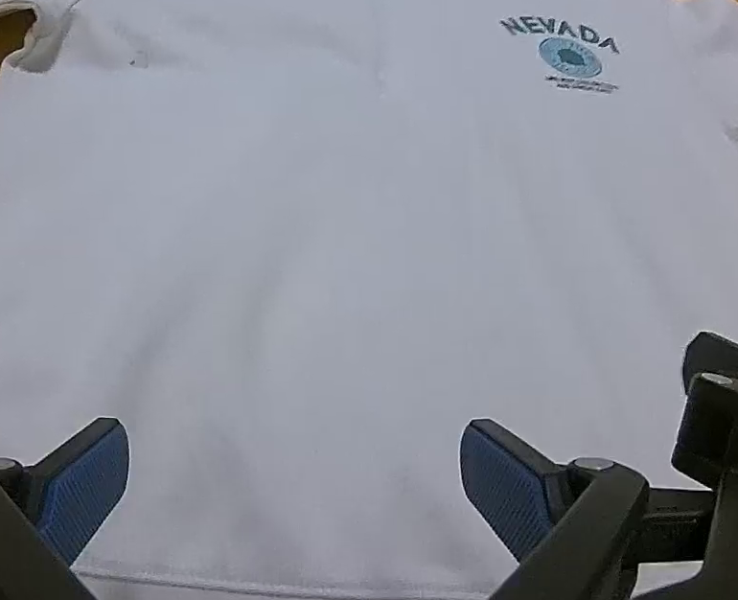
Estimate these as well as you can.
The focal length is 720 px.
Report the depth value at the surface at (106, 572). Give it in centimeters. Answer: 20.0
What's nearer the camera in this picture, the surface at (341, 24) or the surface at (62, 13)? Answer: surface at (62, 13)
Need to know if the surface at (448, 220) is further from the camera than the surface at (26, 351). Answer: Yes.
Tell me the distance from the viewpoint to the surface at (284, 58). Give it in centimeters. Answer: 39.1
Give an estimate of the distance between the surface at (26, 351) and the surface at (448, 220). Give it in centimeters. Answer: 20.2
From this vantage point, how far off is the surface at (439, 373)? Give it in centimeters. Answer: 28.4
